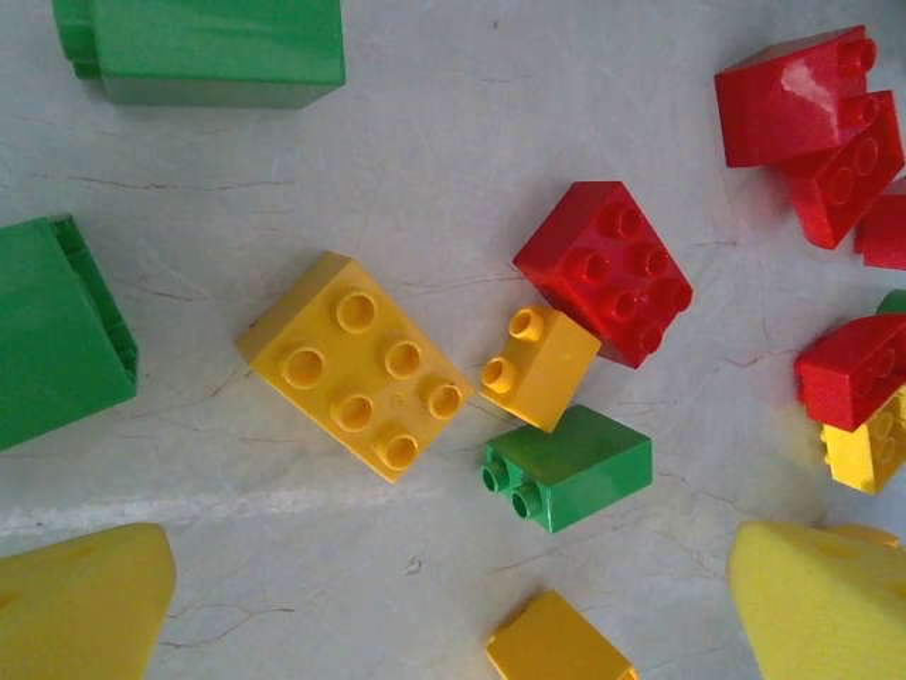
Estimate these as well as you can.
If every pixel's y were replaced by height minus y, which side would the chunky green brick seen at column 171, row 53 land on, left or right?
left
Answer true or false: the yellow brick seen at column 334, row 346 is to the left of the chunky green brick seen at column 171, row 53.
false
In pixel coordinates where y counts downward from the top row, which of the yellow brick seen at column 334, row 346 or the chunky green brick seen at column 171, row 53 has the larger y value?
the yellow brick
